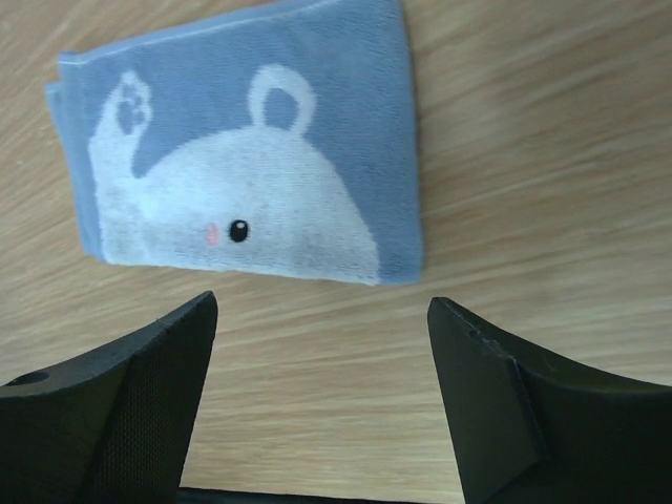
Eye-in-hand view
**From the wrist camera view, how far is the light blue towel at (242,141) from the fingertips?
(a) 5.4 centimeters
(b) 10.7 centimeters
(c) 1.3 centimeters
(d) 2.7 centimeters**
b

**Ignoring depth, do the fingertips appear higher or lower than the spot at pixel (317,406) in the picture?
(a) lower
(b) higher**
b

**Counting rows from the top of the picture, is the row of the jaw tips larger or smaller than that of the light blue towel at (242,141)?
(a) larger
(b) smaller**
a

